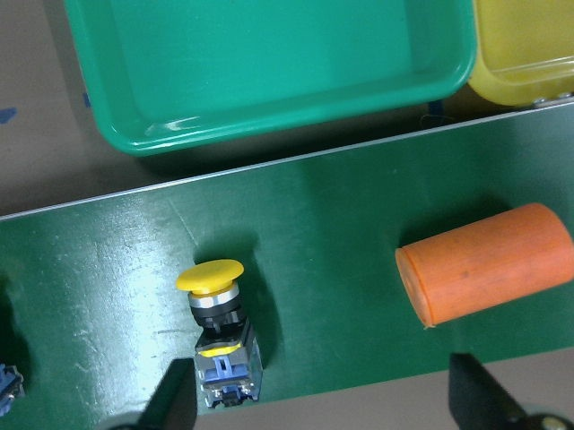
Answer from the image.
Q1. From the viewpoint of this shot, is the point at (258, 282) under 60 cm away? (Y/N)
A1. Y

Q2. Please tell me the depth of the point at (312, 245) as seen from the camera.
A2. 24.8 cm

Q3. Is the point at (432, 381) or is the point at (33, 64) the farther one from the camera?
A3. the point at (432, 381)

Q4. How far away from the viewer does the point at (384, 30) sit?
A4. 28.2 cm

